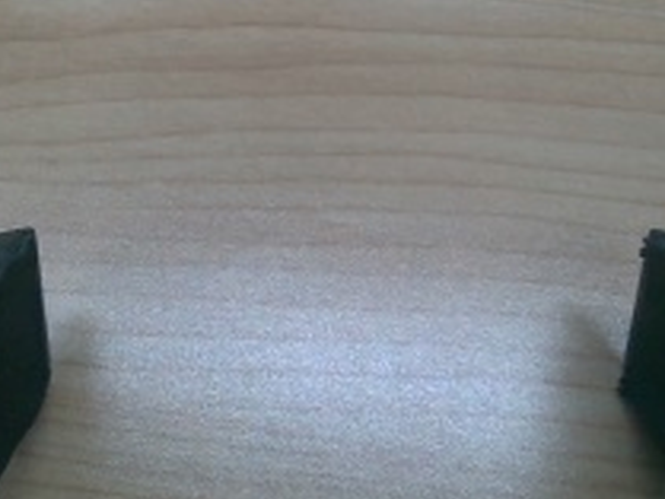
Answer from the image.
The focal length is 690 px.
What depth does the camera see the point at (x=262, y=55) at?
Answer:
Measured from the camera, the point at (x=262, y=55) is 5.1in away.
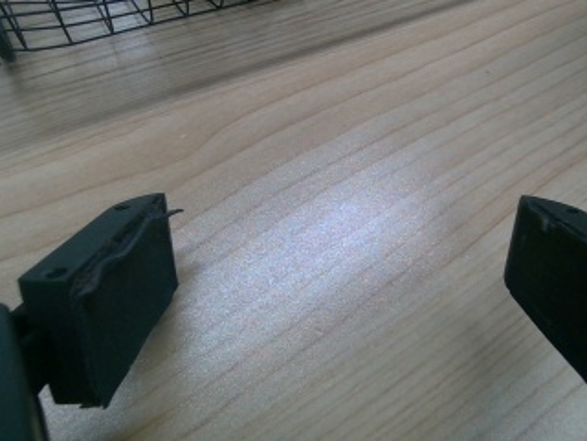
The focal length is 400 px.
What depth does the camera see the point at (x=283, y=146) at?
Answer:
Measured from the camera, the point at (x=283, y=146) is 5.2in away.
